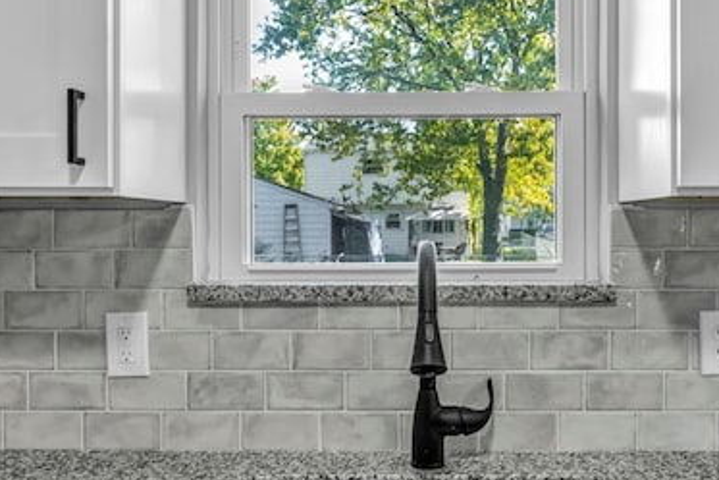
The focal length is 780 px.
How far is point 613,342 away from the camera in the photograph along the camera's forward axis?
1442mm

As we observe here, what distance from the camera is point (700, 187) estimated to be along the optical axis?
1113 mm

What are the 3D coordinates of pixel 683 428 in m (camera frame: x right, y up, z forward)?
(0.61, -0.35, 1.42)

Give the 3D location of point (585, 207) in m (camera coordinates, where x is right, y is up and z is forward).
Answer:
(0.45, 0.07, 1.53)

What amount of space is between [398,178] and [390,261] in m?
0.17

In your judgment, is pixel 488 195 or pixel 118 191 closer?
pixel 118 191

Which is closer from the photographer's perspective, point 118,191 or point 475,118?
point 118,191

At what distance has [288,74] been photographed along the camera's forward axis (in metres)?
1.63

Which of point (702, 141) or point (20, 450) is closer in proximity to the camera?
point (702, 141)

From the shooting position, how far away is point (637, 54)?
132 cm

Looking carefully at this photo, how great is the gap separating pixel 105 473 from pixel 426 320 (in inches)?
24.1

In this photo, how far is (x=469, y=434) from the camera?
136 cm

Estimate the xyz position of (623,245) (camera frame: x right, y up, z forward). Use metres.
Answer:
(0.50, -0.01, 1.45)

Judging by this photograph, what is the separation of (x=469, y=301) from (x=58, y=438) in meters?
0.82

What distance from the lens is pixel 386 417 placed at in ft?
4.85

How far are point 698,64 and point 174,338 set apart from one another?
40.8 inches

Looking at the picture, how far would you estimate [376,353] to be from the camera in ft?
4.86

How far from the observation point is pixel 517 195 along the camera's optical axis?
157cm

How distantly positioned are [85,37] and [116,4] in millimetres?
66

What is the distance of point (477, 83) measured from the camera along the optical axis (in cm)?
159

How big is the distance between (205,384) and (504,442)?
57 centimetres
